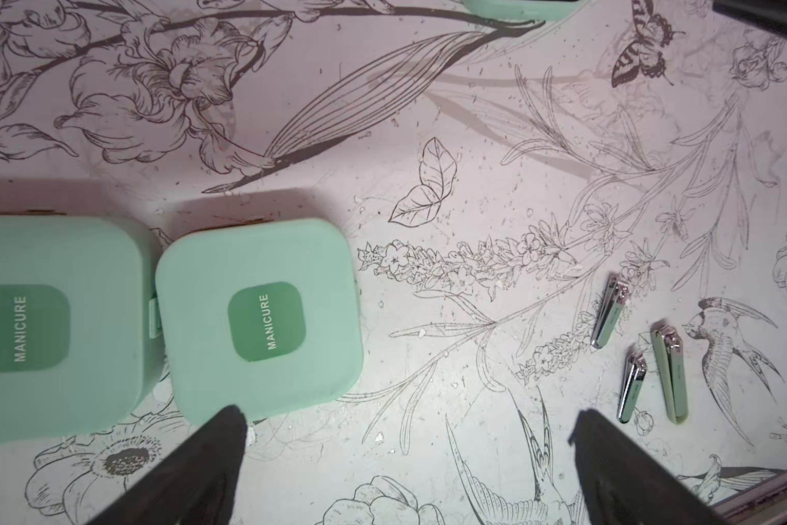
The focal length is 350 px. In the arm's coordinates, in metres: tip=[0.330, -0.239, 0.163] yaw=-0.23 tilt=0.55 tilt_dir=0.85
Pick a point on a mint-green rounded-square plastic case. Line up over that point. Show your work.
Mint-green rounded-square plastic case: at (256, 286)
Going straight down, the gripper lands at: (357, 323)
Offset right in the picture: about -0.057 m
Offset up in the picture: about 0.024 m
Picture right, in the arm's axes = (cos(yaw), sin(yaw)) = (cos(-0.23), sin(-0.23)) = (0.974, -0.228)
Picture up, in the arm's axes = (-sin(yaw), cos(yaw)) = (0.228, 0.974)
Move = offset right * picture right + offset up * picture up = -0.057 * (0.974, -0.228) + 0.024 * (0.228, 0.974) = (-0.050, 0.036) m
Target = tip + move = (0.330, -0.239) + (-0.050, 0.036) = (0.280, -0.203) m
Length of the move = sqrt((-0.050)^2 + 0.036^2) = 0.062 m
Already lined up (within 0.02 m)? 0.062 >= 0.02, so no
